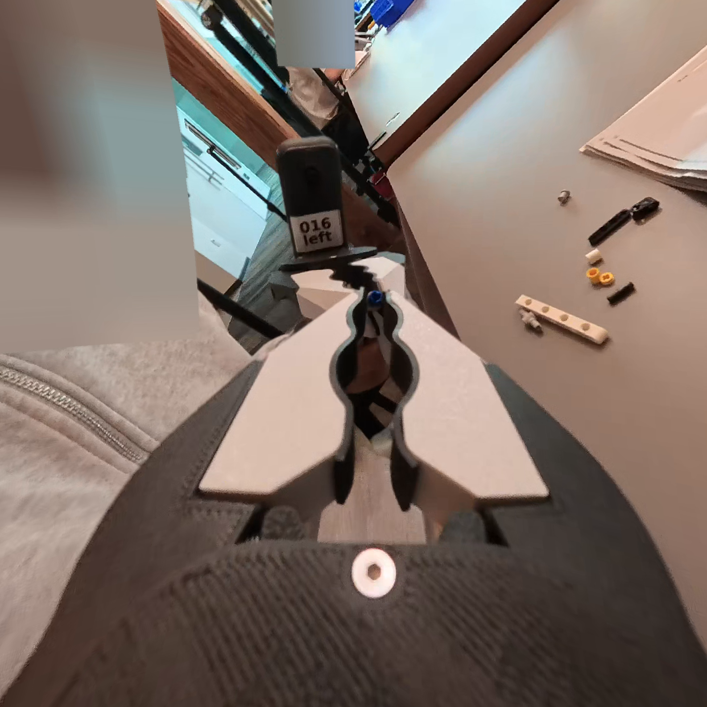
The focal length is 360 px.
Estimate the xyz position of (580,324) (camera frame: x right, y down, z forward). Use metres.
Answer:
(0.143, -0.019, 0.215)

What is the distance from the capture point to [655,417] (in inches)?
6.81

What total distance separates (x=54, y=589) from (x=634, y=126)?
0.452 m

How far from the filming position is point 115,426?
0.700 ft

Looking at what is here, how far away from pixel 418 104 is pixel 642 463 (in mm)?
659

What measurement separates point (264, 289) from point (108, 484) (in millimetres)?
3393

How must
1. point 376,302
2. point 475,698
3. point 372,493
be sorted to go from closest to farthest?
point 475,698
point 376,302
point 372,493

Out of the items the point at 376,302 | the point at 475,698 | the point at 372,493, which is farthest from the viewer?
the point at 372,493

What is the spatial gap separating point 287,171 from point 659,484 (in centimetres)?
27.6

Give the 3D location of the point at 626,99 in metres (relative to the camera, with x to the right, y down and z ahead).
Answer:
(0.243, -0.226, 0.286)

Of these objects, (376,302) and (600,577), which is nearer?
(600,577)

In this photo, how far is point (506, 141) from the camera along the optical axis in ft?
1.293

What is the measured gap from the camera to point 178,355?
0.271 metres

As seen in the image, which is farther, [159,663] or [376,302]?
[376,302]

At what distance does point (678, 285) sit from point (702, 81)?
18.4 cm

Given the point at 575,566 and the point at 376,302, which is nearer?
the point at 575,566

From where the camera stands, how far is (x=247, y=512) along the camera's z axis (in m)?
0.065

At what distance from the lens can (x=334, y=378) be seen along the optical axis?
9.0 cm

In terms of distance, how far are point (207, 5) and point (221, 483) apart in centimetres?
79.8

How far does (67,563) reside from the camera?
0.546 ft

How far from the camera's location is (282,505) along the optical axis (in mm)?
67

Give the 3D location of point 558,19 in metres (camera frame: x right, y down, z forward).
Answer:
(0.288, -0.469, 0.449)

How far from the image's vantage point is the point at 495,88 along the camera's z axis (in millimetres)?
482
